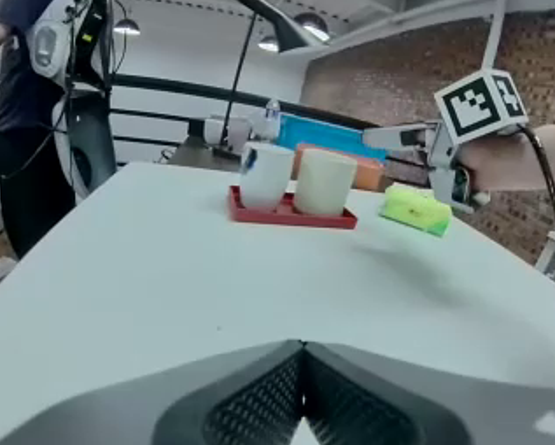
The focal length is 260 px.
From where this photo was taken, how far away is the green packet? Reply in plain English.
I'd estimate 1.6 ft.
